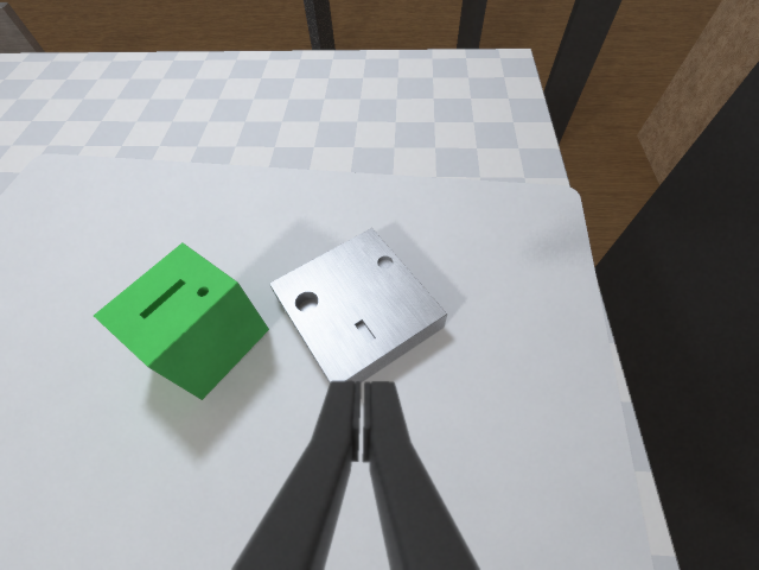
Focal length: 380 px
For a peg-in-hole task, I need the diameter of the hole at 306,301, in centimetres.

About 1.8 centimeters

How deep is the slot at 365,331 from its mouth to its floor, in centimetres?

About 0.5 centimeters

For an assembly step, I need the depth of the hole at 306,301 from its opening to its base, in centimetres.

About 1.2 centimeters

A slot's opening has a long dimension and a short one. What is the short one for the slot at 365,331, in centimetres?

About 0.7 centimeters

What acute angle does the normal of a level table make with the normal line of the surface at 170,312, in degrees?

About 0 deg

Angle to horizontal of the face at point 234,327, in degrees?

About 90 deg

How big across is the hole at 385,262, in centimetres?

About 1.3 centimeters

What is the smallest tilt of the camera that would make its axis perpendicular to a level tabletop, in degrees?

About 31 deg

